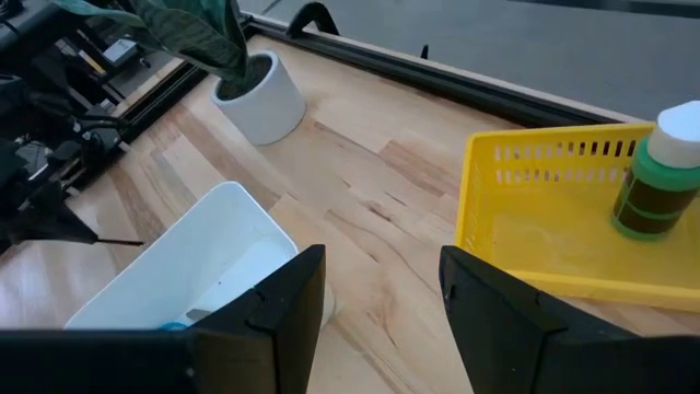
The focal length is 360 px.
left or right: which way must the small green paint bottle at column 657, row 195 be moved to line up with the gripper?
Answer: left
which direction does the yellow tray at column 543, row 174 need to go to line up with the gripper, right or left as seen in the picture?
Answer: left
